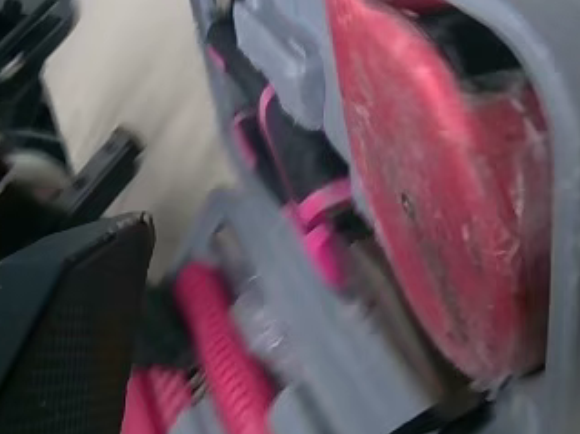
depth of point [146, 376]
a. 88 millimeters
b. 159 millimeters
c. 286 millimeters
c.

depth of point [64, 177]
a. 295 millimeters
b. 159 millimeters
a.

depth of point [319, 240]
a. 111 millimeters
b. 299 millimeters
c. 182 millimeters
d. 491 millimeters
c.

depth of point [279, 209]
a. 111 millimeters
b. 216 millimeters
b.

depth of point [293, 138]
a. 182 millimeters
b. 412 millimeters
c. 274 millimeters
a.

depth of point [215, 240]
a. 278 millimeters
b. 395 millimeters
a.

